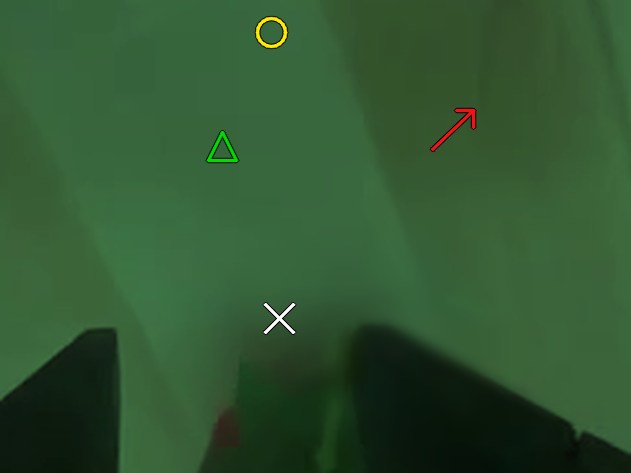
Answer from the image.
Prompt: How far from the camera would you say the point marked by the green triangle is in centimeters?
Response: 12.3

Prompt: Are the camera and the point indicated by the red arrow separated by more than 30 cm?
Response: No

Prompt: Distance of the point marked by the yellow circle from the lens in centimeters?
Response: 11.7

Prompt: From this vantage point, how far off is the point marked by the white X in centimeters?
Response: 13.6

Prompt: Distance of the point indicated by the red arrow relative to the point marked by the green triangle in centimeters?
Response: 3.6

